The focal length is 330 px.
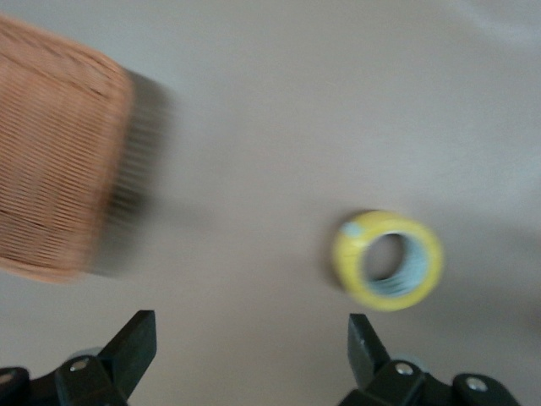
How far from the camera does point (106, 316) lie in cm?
42.0

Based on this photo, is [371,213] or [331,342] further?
[331,342]

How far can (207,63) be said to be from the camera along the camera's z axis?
37.4 cm

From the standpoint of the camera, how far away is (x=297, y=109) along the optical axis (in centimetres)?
38.5

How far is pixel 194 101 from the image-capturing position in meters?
0.380

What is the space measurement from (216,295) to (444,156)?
33.3 cm

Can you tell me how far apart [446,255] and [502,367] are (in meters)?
0.187

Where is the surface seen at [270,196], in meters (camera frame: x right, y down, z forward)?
(-0.003, -0.012, 0.401)

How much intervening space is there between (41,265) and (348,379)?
0.405 metres

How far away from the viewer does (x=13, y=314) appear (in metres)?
0.417

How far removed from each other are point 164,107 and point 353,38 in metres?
0.232

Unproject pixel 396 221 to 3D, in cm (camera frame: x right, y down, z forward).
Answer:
(13.7, 1.6, 36.2)

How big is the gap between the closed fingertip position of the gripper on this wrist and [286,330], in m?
0.287

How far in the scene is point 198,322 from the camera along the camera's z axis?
0.426 metres

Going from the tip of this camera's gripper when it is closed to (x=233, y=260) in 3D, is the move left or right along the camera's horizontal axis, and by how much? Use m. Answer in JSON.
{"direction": "left", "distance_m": 0.039}

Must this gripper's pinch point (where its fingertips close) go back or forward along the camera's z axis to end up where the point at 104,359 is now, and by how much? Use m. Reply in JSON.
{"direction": "back", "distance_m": 0.049}

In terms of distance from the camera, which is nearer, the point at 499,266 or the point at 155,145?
the point at 155,145

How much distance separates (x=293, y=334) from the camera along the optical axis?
0.432 m

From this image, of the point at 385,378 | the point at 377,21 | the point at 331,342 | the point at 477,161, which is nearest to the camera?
the point at 385,378

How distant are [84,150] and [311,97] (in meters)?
0.273

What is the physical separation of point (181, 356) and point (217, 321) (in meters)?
0.070

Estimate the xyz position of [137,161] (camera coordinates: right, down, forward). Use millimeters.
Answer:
(-161, -53, 388)

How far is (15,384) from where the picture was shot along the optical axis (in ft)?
0.319

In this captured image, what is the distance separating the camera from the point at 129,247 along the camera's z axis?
405 millimetres

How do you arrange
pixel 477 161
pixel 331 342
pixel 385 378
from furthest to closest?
pixel 331 342
pixel 477 161
pixel 385 378

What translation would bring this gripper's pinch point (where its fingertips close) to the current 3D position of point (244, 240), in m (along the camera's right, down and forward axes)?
(-0.025, -0.020, 0.245)
